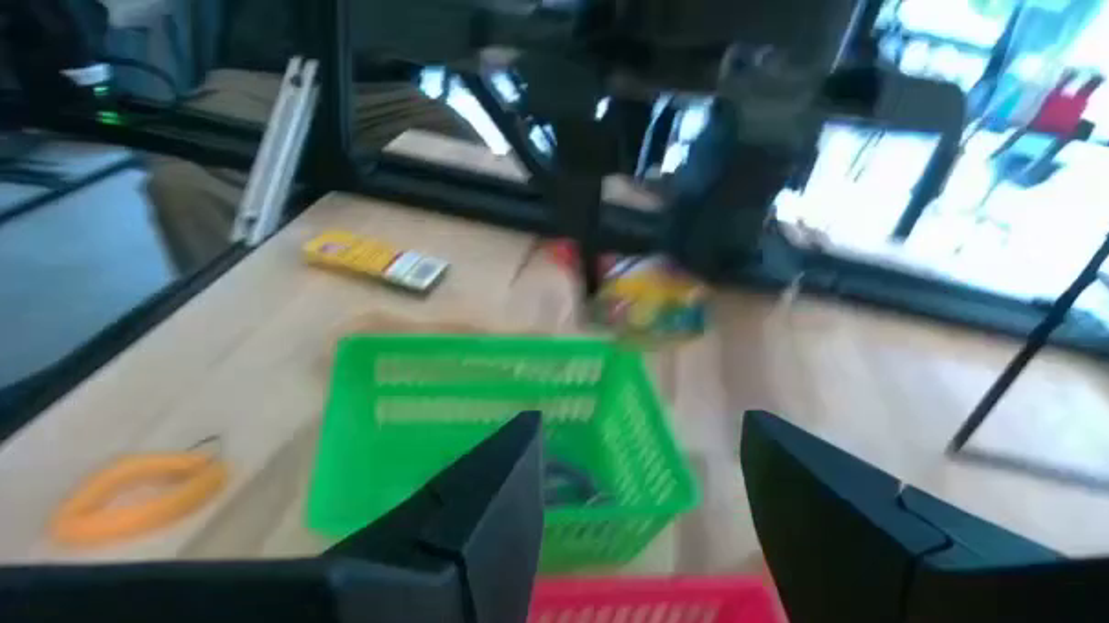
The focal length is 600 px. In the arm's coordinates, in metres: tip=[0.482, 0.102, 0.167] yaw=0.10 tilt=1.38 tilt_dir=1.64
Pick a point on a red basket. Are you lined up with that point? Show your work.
Red basket: pixel (625, 616)
Spot straight below the gripper: below the image
Gap right in the image ~ 0.021 m
Gap up in the image ~ 0.044 m
Image right, in the arm's axes = (cos(yaw), sin(yaw)) = (cos(0.10), sin(0.10)) = (0.995, 0.100)
Image up, in the arm's axes = (-sin(yaw), cos(yaw)) = (-0.100, 0.995)
Move = gap right * image right + gap up * image up = 0.021 * (0.995, 0.100) + 0.044 * (-0.100, 0.995) = (0.016, 0.046) m
Goal = tip + move = (0.482, 0.102) + (0.016, 0.046) = (0.498, 0.148) m
Distance to move = sqrt(0.016**2 + 0.046**2) = 0.049 m
Lined up (within 0.02 m)? 0.049 >= 0.02, so no
